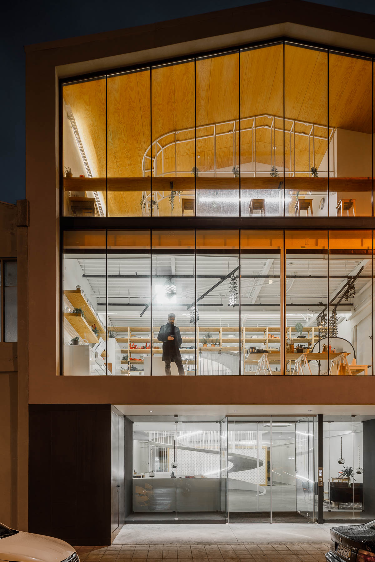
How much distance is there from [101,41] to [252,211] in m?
5.84

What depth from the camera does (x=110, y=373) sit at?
11602 millimetres

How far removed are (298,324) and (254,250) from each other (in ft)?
7.44

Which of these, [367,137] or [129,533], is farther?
[367,137]

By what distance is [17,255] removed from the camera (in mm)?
11445

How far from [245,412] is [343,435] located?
10.6ft

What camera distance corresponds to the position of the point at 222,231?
12.1m

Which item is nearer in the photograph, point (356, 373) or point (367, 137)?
point (356, 373)

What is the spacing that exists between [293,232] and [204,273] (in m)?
2.54

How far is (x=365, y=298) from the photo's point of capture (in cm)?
1228

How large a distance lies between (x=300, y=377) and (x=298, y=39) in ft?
29.2

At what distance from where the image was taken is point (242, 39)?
12.5 m

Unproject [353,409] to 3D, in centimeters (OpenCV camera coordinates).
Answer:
(443, 343, 1259)

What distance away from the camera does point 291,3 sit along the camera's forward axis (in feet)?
40.1

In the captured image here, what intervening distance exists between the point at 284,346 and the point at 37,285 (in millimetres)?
6282

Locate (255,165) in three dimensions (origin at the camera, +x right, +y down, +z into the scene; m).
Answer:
(1.88, -3.21, 13.12)

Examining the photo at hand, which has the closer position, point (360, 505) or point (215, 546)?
point (215, 546)

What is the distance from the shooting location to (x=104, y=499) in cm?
1069

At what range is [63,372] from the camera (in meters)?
11.4

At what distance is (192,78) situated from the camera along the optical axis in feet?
42.4

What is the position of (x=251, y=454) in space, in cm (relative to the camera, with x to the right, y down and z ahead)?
(185, 502, 1373)
